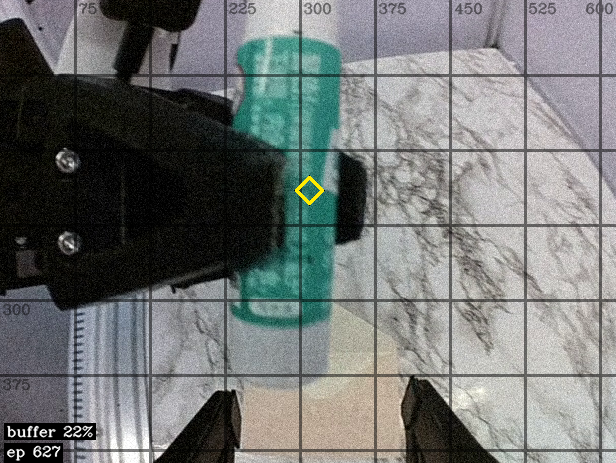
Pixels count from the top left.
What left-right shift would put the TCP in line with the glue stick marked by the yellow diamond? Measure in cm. Left 0.1 cm
